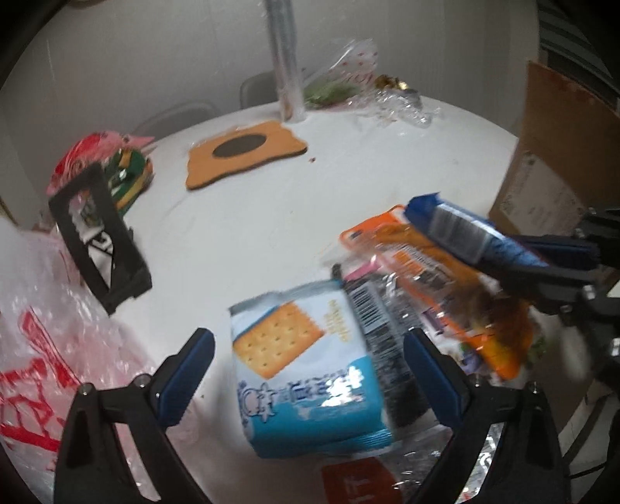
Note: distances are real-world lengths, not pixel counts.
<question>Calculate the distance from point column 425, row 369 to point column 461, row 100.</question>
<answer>Around 180.3 centimetres, point to point.</answer>
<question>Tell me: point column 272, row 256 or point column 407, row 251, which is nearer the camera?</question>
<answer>It's point column 407, row 251.</answer>
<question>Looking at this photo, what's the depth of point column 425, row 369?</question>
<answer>Point column 425, row 369 sits about 8.4 centimetres away.</answer>
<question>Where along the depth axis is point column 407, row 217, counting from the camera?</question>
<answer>Around 12.4 centimetres.</answer>
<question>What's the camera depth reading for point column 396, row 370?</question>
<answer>About 12.8 centimetres from the camera.</answer>
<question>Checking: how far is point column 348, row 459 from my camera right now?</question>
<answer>Approximately 10.3 centimetres.</answer>
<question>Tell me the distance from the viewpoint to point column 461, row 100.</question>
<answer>Roughly 107.8 centimetres from the viewpoint.</answer>
